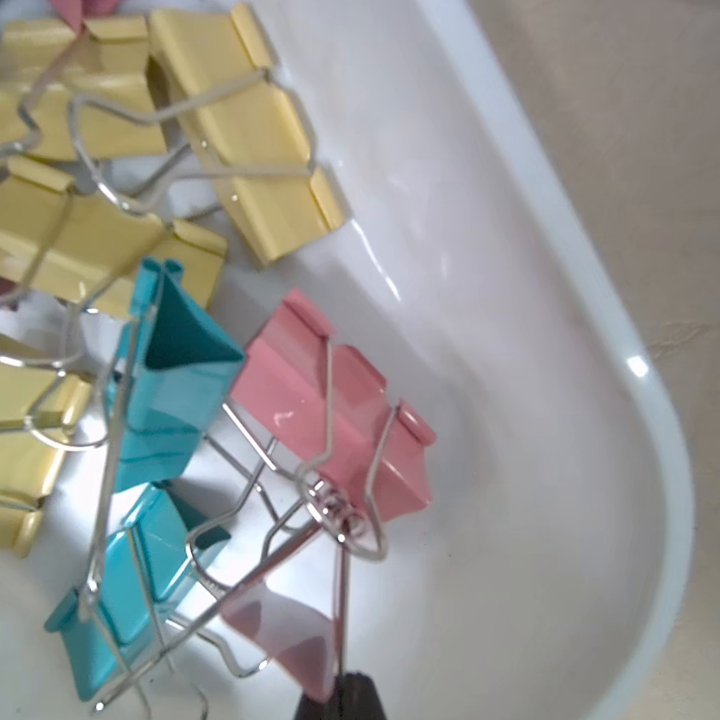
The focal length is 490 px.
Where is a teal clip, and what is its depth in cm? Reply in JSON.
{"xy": [160, 520], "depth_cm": 13.5}
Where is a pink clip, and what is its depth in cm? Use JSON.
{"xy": [282, 384], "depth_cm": 11.4}
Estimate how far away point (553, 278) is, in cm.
8.0
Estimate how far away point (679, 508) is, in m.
0.086
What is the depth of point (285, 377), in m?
0.113
